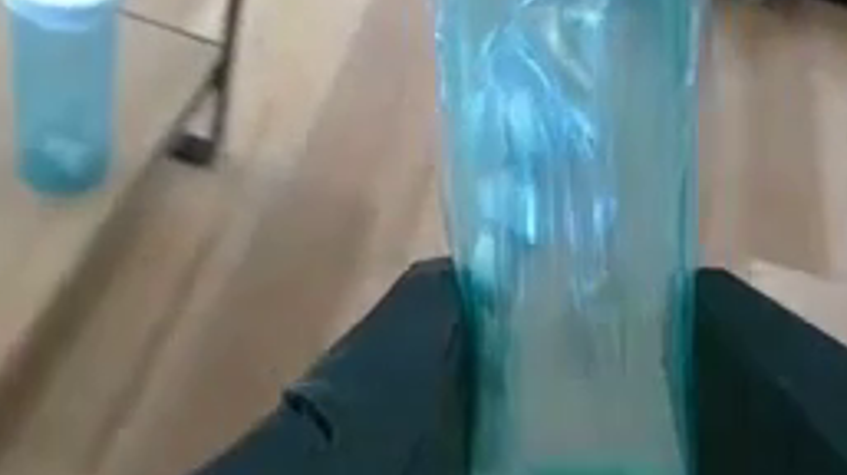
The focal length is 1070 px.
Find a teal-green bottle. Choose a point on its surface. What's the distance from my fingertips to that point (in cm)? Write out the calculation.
Where the fingertips would meet: pixel (593, 320), depth ≈ 11.0 cm
Teal-green bottle: pixel (575, 159), depth ≈ 9.6 cm
Forward = object depth - fingertip depth = 9.6 - 11.0 = -1.4 cm
Right of the fingertips ≈ -0.3 cm
Down from the fingertips ≈ -1.7 cm
Straight-line distance = √(forward² + right² + down²) = √((-1.4)² + (-0.3)² + (-1.7)²) = 2.2 cm
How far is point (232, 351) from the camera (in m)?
0.303
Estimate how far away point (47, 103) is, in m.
0.254
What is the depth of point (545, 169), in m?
0.096
